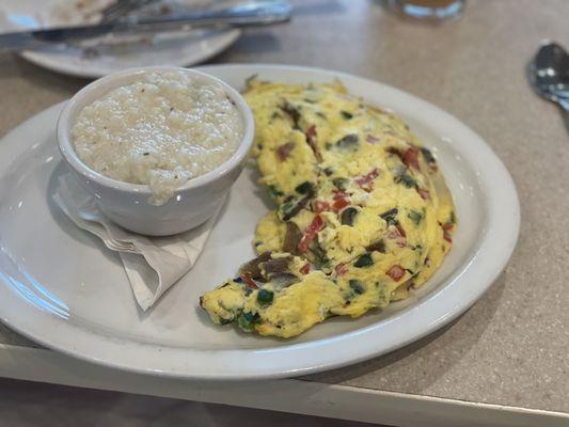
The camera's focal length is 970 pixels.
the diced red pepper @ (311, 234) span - 0.021 m
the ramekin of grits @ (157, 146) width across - 0.102 m
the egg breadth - 0.109 m
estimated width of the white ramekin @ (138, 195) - 0.096 m
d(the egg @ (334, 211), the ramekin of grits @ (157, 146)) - 0.102 m
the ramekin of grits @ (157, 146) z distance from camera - 0.511 m
